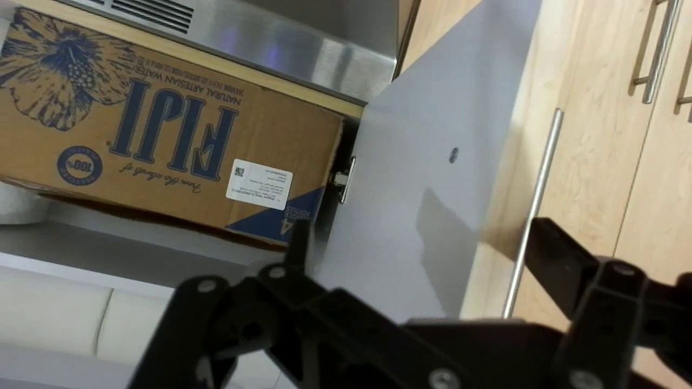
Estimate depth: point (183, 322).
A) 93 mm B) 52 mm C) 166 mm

A)

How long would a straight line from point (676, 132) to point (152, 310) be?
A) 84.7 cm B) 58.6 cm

A)

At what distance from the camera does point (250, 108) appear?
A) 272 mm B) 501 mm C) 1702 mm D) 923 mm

B)

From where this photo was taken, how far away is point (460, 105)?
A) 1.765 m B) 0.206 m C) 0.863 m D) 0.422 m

B)

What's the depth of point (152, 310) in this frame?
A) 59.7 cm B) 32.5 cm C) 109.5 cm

A)

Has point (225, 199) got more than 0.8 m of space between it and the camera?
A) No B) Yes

A)

